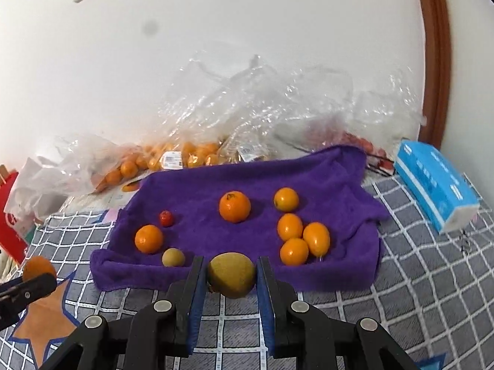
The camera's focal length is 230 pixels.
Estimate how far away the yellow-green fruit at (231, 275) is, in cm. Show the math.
Real span ≈ 2.4 cm
Endpoints: (231, 252), (231, 298)
Span in pixels = 298 - 252 = 46 px
Depth = focal length · real span / span in pixels = 230 · 2.4 / 46 = 12.0 cm
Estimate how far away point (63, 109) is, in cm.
46.7
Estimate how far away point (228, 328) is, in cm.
21.0
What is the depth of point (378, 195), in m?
0.308
